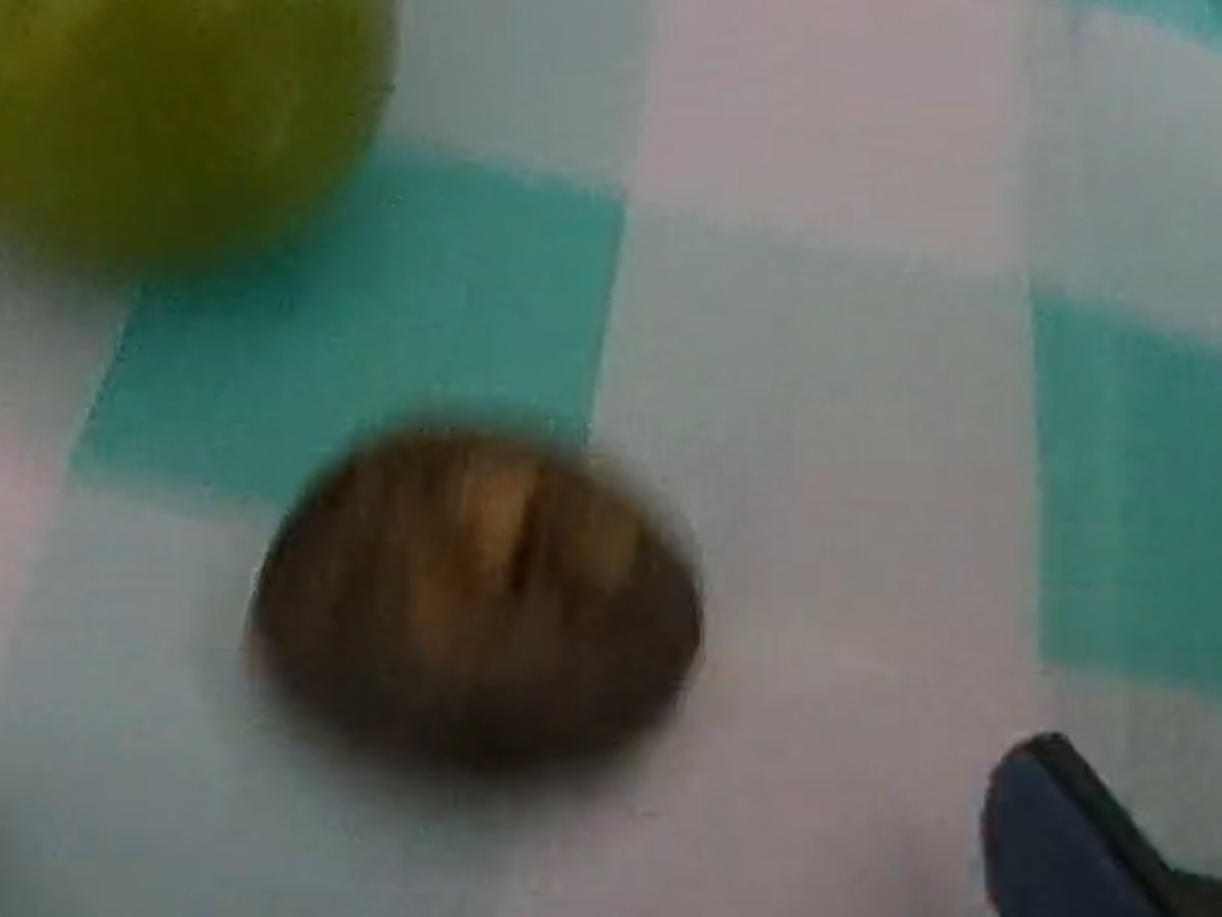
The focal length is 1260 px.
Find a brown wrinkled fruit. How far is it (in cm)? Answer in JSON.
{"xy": [477, 623], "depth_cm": 11.0}
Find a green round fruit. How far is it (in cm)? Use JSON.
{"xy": [134, 7], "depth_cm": 10.9}
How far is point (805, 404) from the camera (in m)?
0.144
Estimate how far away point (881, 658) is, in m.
0.128
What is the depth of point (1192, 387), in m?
0.149
